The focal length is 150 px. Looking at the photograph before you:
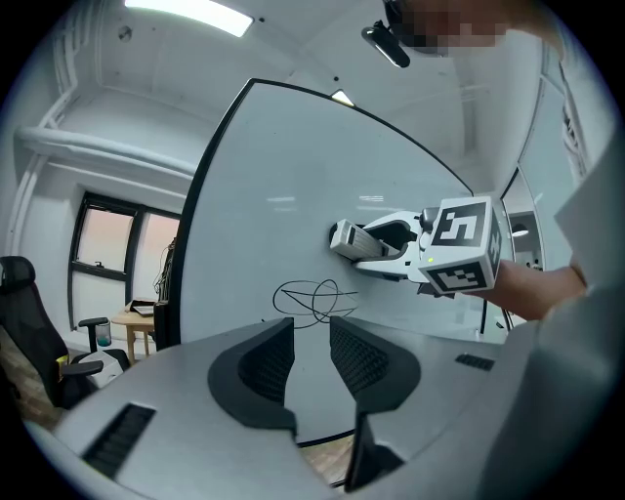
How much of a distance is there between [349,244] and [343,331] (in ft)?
0.468

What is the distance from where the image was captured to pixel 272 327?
9.4cm

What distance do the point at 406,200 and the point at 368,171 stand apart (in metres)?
0.131

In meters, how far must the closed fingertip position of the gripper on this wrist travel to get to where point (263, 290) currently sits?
0.126

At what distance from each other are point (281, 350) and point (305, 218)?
0.196 m

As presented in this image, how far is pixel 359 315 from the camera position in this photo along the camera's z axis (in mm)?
249

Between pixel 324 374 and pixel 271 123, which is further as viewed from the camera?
pixel 271 123

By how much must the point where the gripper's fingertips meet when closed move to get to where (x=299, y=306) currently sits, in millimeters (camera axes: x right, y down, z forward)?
(-28, 34, 110)

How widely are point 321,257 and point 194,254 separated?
19.6cm

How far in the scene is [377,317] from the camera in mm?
260

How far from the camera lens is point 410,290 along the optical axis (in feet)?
0.978

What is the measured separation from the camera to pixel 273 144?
246 mm

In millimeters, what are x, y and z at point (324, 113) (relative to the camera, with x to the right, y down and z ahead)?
(32, -352, 303)

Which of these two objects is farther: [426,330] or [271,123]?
[426,330]

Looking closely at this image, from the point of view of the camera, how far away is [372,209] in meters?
0.293

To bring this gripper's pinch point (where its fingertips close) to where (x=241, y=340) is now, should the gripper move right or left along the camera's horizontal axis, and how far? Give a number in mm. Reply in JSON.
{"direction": "left", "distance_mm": 48}

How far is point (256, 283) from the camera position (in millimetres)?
205

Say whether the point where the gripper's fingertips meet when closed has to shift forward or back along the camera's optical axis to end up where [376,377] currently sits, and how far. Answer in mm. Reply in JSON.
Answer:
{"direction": "back", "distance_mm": 50}

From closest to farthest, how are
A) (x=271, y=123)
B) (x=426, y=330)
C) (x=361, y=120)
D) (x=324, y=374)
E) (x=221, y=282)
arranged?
(x=221, y=282) → (x=324, y=374) → (x=271, y=123) → (x=426, y=330) → (x=361, y=120)

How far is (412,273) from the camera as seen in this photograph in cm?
15.4

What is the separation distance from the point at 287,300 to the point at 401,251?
178mm

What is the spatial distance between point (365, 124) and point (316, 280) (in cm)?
46.0

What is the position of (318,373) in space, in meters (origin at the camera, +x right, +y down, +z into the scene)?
(0.011, 0.215, 0.211)

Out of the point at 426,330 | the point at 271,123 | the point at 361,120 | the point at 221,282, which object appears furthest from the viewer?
the point at 361,120

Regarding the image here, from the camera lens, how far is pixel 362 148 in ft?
1.045

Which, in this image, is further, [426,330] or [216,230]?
[426,330]

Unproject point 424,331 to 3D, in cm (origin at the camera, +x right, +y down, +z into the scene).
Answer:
(29.2, 21.4, 30.2)
